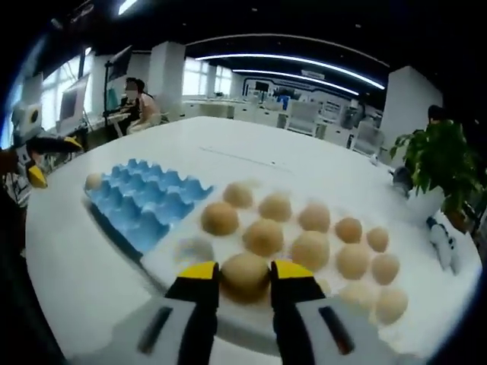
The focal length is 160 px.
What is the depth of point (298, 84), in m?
5.261
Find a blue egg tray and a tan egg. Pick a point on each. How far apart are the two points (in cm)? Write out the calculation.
Blue egg tray: at (125, 201), depth ≈ 17.5 cm
Tan egg: at (218, 217), depth ≈ 16.4 cm
Gap in the image plane ≈ 13.7 cm
Depth gap = 17.5 − 16.4 = 1.1 cm
Total distance = √(gap in the image plane² + depth gap²) = √(13.7² + 1.1²) = 13.7 cm
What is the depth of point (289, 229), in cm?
17.6
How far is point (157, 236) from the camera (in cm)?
15.8
